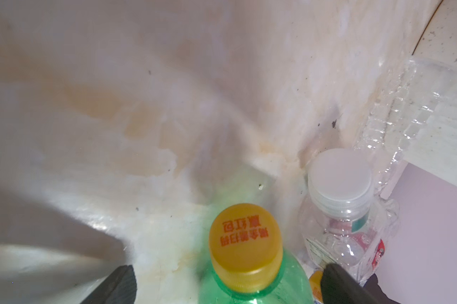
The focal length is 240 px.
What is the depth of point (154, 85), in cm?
7.9
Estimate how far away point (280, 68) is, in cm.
12.0
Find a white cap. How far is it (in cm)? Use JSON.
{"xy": [340, 173], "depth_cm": 15.5}
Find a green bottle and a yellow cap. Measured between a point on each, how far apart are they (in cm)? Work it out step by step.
Green bottle: pixel (255, 292), depth ≈ 9.6 cm
Yellow cap: pixel (245, 237), depth ≈ 9.0 cm
Offset across the image ≈ 2.3 cm
Depth offset = 9.6 - 9.0 = 0.6 cm
Total distance = sqrt(offset across the image^2 + depth offset^2) = sqrt(2.3^2 + 0.6^2) = 2.4 cm
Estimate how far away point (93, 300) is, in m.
0.071
